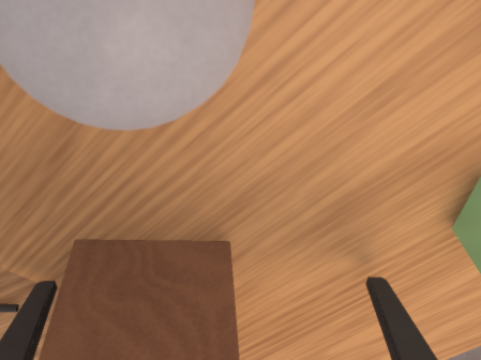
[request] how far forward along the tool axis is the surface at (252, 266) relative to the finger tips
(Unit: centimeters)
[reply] about 0.6 cm
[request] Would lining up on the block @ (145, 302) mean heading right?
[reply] no
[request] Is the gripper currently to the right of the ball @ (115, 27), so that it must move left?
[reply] yes
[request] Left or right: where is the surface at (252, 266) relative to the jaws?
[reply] right
